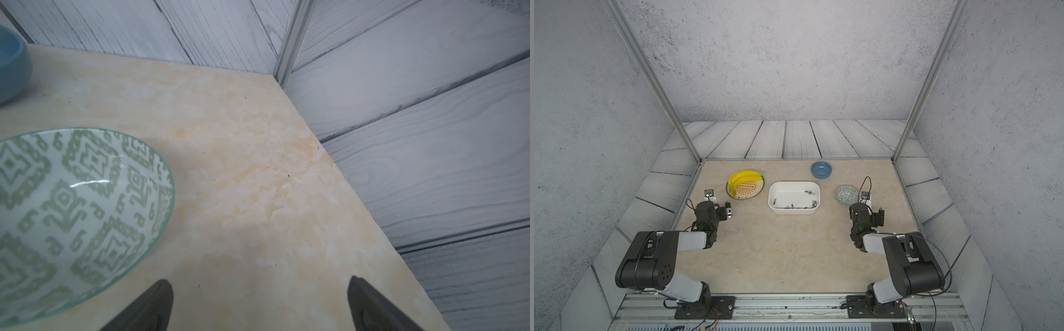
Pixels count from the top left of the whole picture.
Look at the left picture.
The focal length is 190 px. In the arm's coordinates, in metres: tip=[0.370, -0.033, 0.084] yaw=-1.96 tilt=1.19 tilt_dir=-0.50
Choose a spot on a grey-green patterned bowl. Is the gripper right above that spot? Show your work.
Grey-green patterned bowl: pixel (72, 206)
Spot straight below the gripper: (237, 304)
Error right in the picture ≈ -0.135 m
Error up in the picture ≈ 0.050 m
Picture right, in the arm's axes = (cos(yaw), sin(yaw)) = (cos(-1.96), sin(-1.96)) = (-0.379, -0.925)
Picture up, in the arm's axes = (-sin(yaw), cos(yaw)) = (0.925, -0.379)
Move = error right · picture right + error up · picture up = -0.135 · (-0.379, -0.925) + 0.050 · (0.925, -0.379) = (0.097, 0.106) m
New position = tip + move = (0.370, -0.033) + (0.097, 0.106) = (0.467, 0.073) m
Distance to move = √(0.097² + 0.106²) = 0.144 m
Lined up (within 0.02 m)? 0.144 ≥ 0.02, so no
